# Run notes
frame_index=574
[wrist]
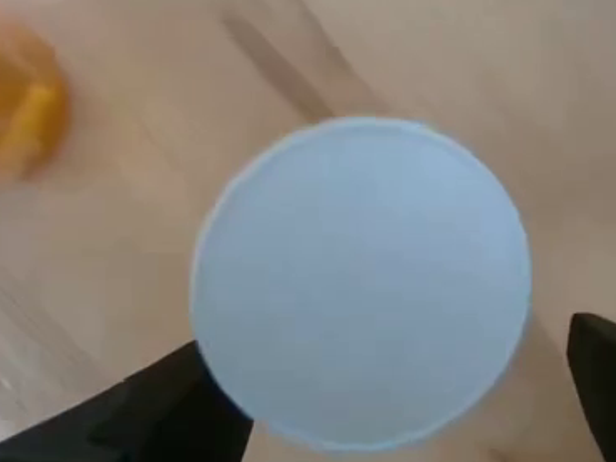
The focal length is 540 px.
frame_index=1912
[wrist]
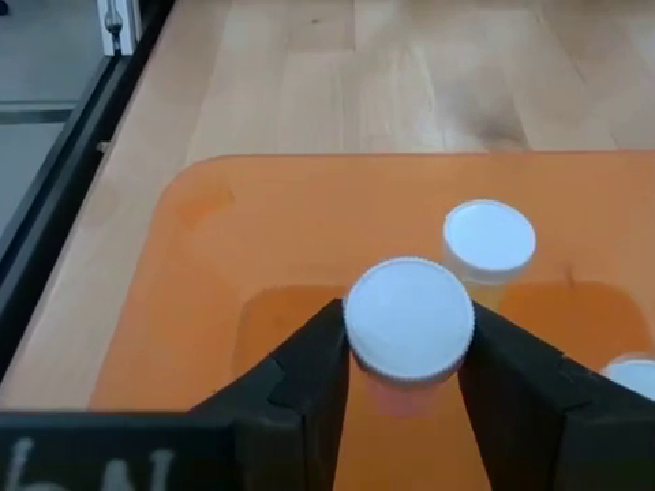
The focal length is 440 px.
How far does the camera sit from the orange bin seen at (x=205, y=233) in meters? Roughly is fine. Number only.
0.16

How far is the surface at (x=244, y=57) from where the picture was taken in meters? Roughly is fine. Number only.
0.31

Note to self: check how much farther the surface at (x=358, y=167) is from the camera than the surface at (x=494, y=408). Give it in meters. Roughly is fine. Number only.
0.07

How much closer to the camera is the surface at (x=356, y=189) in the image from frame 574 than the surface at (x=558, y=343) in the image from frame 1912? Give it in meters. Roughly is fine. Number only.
0.10

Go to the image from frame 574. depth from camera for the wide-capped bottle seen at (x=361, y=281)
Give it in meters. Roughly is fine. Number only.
0.07

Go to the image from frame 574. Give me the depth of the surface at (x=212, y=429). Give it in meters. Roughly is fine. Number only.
0.08

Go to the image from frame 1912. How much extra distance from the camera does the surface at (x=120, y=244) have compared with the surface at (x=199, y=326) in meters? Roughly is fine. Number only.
0.05

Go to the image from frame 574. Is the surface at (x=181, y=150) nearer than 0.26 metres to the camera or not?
yes

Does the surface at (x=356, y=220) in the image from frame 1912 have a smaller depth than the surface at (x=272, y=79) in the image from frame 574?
no

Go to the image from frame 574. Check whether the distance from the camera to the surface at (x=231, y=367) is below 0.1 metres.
yes

